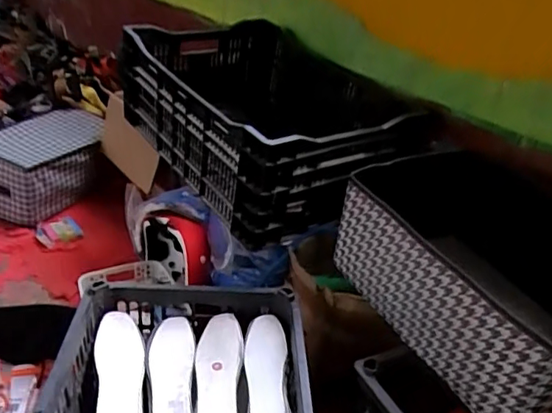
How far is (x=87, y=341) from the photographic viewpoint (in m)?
0.848

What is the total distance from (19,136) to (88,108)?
260 mm

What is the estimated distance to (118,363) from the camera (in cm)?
83.6

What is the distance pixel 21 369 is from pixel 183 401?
1.408 feet

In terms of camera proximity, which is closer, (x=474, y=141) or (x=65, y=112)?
(x=474, y=141)

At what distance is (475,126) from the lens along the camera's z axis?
106.8 centimetres

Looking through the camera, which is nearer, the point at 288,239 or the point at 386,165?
the point at 386,165

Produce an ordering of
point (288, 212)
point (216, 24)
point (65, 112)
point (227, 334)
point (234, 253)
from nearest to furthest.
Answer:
point (227, 334), point (288, 212), point (234, 253), point (216, 24), point (65, 112)

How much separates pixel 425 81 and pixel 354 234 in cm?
46.8

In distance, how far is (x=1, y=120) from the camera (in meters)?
2.206

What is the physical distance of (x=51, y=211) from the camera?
65.66 inches

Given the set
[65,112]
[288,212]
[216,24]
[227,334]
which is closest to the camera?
[227,334]

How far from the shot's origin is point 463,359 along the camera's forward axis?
2.277 ft

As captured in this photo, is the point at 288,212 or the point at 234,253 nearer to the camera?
the point at 288,212

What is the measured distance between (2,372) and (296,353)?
58.2 cm

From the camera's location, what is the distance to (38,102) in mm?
2157

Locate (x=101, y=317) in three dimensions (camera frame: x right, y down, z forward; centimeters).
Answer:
(-28.9, 18.4, 89.5)

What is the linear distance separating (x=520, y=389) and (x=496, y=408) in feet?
0.184

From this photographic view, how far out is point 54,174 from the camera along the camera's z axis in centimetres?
160.9

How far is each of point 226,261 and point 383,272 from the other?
0.403m

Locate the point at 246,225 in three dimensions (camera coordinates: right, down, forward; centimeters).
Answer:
(-5.3, 3.5, 98.4)

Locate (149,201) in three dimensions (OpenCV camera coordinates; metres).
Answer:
(-0.309, -0.012, 1.316)

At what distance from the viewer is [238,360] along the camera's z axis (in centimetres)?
85.8
